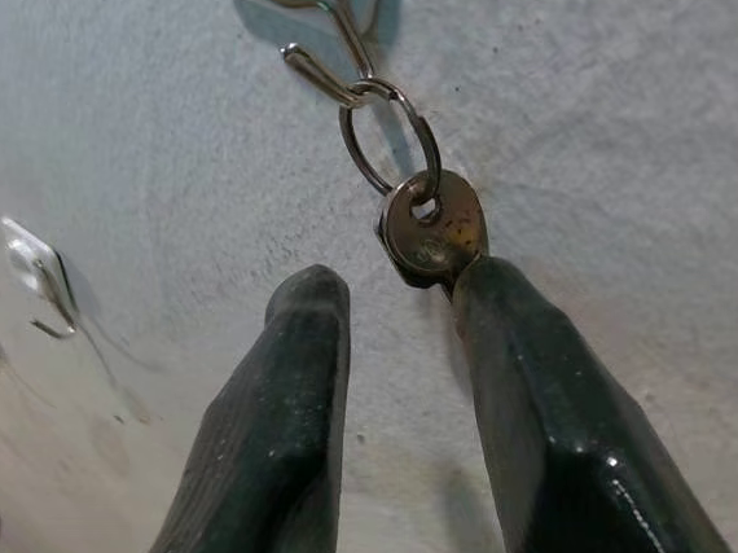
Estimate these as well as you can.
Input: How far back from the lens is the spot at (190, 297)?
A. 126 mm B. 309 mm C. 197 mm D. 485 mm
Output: C.
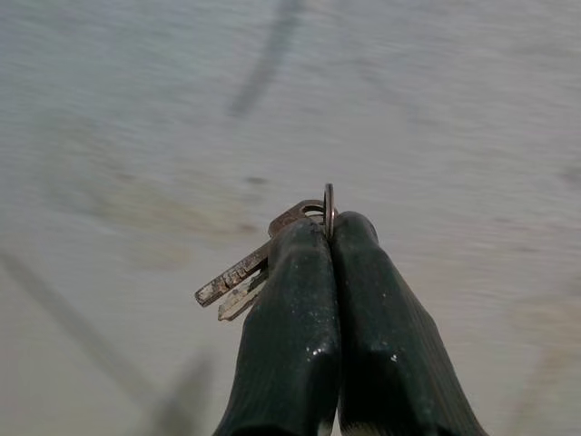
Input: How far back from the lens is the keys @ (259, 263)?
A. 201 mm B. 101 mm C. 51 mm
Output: B.
